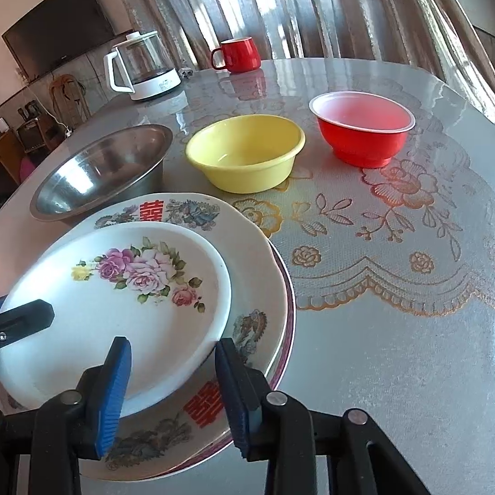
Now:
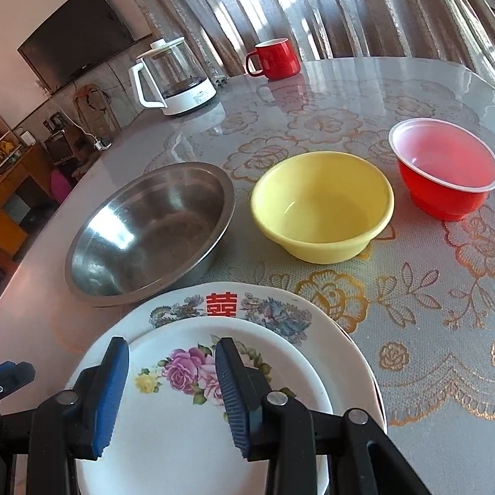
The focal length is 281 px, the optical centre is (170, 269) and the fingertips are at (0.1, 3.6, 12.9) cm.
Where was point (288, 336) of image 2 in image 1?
[201, 226]
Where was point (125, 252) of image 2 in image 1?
[84, 196]
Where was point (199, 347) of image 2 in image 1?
[131, 249]
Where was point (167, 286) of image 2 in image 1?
[110, 198]
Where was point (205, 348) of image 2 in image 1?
[136, 250]
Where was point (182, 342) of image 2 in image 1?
[117, 242]
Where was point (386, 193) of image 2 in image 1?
[299, 136]
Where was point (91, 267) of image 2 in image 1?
[55, 201]
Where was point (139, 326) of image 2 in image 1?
[83, 230]
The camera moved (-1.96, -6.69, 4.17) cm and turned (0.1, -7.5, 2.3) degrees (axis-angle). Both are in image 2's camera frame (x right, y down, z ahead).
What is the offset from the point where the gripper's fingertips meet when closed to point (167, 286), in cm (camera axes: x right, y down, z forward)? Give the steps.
In image 1: (110, 198)
Lens distortion: small
Corrected for the turn = (110, 198) rotated by (-0.1, 7.5, -2.3) degrees = (145, 202)
Disparity in y = 202 - 286 = -84 px
Pixels from centre = 202 - 269 = -67 px
Depth = (focal length * move down - pixels from centre * move ahead) / disparity = (281 * (-6.69) - (-67) * 4.17) / (-84) = (-1879.89 - (-279.39)) / (-84) = -1600.5 / (-84) = 19.1 cm
Right of the camera = (x - centre x) * depth / focal length = (167 - 170) * 19.1 / 281 = -0.2 cm
Down from the camera = (y - centre y) * depth / focal length = (286 - 269) * 19.1 / 281 = 1.2 cm
From the fingertips = (right, down, depth) - fingertips = (-0.2, 1.2, 19.1) - (0.1, 3.6, 12.9) = (-0.3, -2.4, 6.2) cm
Between the fingers? no
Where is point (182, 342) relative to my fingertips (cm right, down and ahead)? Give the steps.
In image 1: (117, 242)
Lens distortion: small
Corrected for the turn = (117, 242) rotated by (-0.1, 7.5, -2.3) degrees = (153, 244)
Disparity in y = 244 - 342 = -98 px
Pixels from centre = 244 - 269 = -25 px
Depth = (focal length * move down - pixels from centre * move ahead) / disparity = (281 * (-6.69) - (-25) * 4.17) / (-98) = (-1879.89 - (-104.25)) / (-98) = -1775.64 / (-98) = 18.1 cm
Right of the camera = (x - centre x) * depth / focal length = (182 - 170) * 18.1 / 281 = 0.8 cm
Down from the camera = (y - centre y) * depth / focal length = (342 - 269) * 18.1 / 281 = 4.7 cm
From the fingertips = (right, down, depth) - fingertips = (0.8, 4.7, 18.1) - (0.1, 3.6, 12.9) = (0.7, 1.1, 5.2) cm
Between the fingers? no
